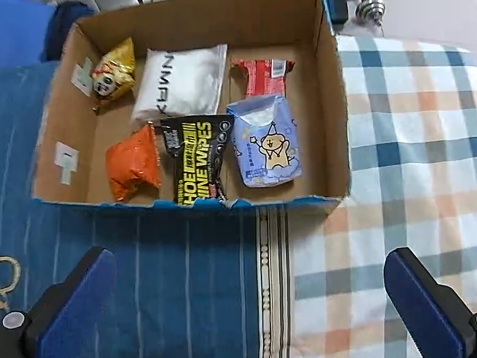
Question: In this wrist-camera shot, is the white pack to the right or the left of the cardboard box at (267, 24)? Format: JSON
Answer: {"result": "left"}

Question: Is the white pack less broad than 7.1 inches? Format: JSON
Answer: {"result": true}

Question: If the robot picked up the white pack, which way would it have to carry it in the image to reach the cardboard box at (267, 24), down or up? Format: JSON
Answer: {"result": "up"}

